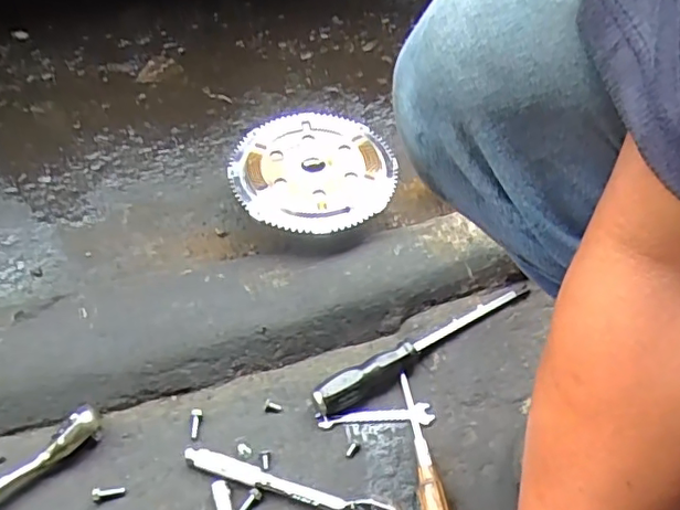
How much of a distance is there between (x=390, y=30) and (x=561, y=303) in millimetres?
831

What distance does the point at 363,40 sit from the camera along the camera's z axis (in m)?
1.004

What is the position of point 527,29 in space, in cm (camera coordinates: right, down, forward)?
(8.0, -9.6, 26.8)

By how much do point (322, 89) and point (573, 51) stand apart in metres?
0.657

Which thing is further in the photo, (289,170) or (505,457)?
(289,170)

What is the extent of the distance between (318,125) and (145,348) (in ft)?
1.083

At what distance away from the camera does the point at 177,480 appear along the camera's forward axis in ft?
1.855

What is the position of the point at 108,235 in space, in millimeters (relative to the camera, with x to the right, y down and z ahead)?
(-267, -22, 728)

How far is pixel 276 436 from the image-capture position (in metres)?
0.593

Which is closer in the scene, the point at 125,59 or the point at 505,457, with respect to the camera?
the point at 505,457

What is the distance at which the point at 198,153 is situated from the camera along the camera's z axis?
31.83 inches

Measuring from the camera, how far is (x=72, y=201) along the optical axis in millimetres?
758

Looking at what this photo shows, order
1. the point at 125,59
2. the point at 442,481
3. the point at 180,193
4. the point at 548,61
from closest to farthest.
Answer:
the point at 548,61 < the point at 442,481 < the point at 180,193 < the point at 125,59

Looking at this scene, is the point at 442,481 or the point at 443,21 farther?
the point at 442,481

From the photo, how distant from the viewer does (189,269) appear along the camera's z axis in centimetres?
68.7

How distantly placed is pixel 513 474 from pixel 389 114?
515mm

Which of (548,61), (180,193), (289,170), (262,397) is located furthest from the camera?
(180,193)

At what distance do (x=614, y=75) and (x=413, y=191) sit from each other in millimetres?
527

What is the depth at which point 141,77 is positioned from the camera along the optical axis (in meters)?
0.923

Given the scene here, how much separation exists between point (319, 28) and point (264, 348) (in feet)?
1.925

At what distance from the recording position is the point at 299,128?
2.459ft

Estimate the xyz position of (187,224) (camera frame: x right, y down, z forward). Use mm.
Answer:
(-179, -36, 740)

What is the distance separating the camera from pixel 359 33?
3.315 feet
